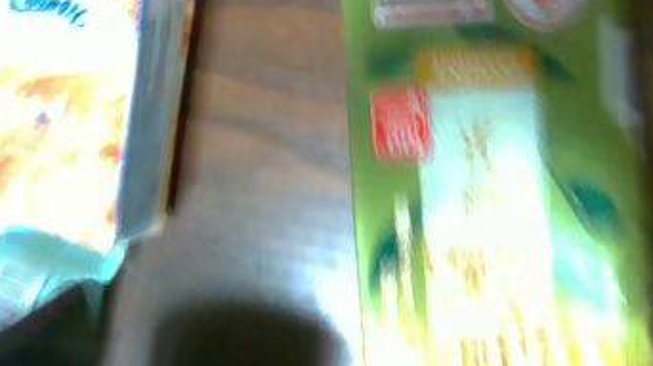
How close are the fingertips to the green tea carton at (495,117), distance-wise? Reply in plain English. 5.0 cm, roughly.
